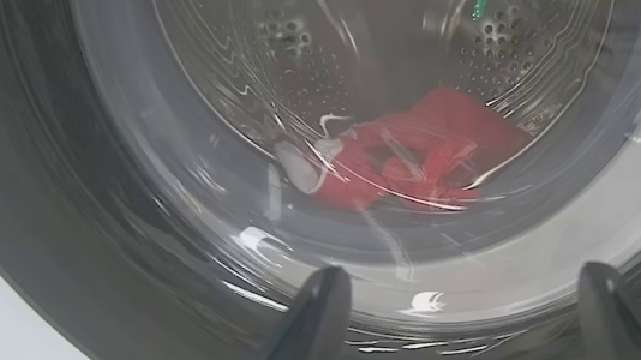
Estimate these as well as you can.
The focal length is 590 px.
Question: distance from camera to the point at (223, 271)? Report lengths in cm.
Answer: about 38.4 centimetres

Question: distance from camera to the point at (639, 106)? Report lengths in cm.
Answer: about 33.9 centimetres

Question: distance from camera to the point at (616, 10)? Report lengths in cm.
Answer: about 33.4 centimetres

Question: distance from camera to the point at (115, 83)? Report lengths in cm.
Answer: about 36.4 centimetres

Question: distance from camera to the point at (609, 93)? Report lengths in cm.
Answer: about 34.8 centimetres

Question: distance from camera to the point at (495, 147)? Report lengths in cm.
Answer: about 39.9 centimetres

